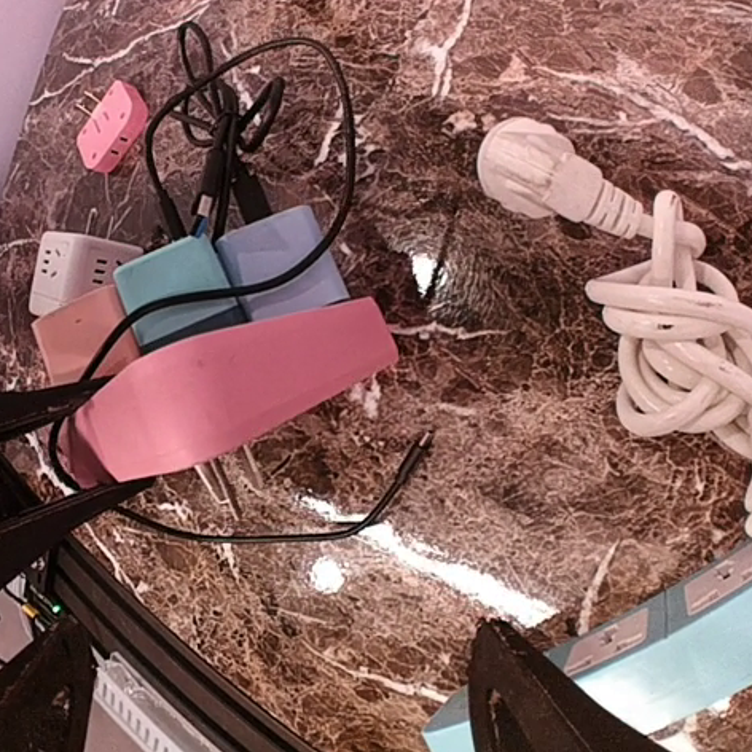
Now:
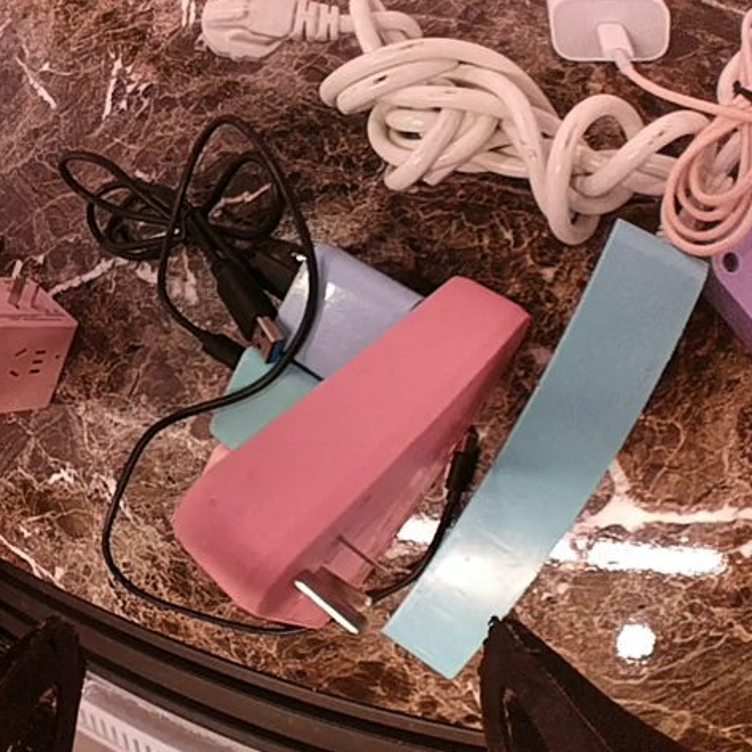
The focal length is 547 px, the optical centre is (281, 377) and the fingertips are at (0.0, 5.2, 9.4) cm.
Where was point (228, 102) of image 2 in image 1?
[468, 215]
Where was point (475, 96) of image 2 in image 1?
[745, 382]
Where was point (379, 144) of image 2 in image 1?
[628, 372]
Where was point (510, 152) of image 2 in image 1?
[744, 428]
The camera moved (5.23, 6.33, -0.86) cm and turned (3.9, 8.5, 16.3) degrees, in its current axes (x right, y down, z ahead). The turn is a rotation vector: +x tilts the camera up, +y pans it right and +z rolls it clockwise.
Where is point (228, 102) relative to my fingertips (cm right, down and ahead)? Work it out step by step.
In image 1: (468, 215)
Lens distortion: too large to triangulate
Depth ~ 24.2 cm
Right of the camera ~ -2.6 cm
Down from the camera ~ -13.3 cm
From the fingertips = (right, down, depth) - fingertips = (-2.6, -13.3, 24.2) - (0.0, 5.2, 9.4) = (-2.6, -18.5, 14.8) cm
Would the fingertips close on that exact spot? no
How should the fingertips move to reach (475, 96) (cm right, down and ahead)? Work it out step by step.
In image 1: (745, 382)
Lens distortion: large, but it mostly cancels out here
With the camera's turn undone = (745, 382) rotated by (-3.9, -8.5, -16.3) degrees = (609, 310)
Shift in y = 310 - 96 = 214 px
Pixels from centre = 310 - 377 = -67 px
Depth = (focal length * move down - pixels from centre * move ahead) / shift = (547 * 6.33 - (-67) * (-0.86)) / 214 = (3462.51 - 57.62) / 214 = 3404.89 / 214 = 15.9 cm
Right of the camera ~ 6.5 cm
Down from the camera ~ -9.4 cm
From the fingertips = (right, down, depth) - fingertips = (6.5, -9.4, 15.9) - (0.0, 5.2, 9.4) = (6.5, -14.6, 6.5) cm
Would the fingertips close on that exact spot? no
